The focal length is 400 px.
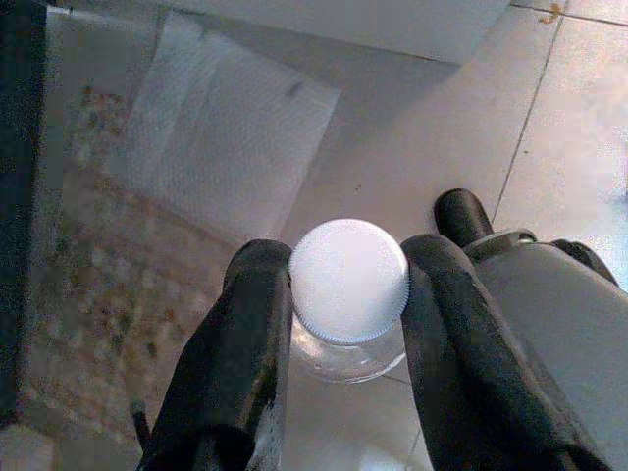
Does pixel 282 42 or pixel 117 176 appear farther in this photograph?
pixel 117 176

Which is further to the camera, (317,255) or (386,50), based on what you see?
(386,50)

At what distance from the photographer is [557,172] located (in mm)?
580

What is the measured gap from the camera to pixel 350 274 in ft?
0.30

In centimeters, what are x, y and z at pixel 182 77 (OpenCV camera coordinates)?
(-22.5, -26.4, 66.3)

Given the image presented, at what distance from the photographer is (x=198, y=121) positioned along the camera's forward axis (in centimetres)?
67.1

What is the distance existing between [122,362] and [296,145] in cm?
56.3

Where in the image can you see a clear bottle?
(349, 323)

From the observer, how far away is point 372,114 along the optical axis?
1.991ft

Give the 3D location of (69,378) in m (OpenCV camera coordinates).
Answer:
(-0.525, 0.301, 0.843)

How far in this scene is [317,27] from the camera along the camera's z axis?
0.57m

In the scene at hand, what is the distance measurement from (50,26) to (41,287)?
494 mm

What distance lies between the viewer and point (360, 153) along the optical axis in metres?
0.62

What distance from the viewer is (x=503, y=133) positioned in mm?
582

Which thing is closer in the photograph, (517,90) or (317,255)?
(317,255)

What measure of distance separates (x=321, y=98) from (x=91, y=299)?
59.1 cm

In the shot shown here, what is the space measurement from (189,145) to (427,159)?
39.3cm

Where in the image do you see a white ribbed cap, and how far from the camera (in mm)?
(349, 280), 90 mm

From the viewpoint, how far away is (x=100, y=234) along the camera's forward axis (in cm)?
75.8
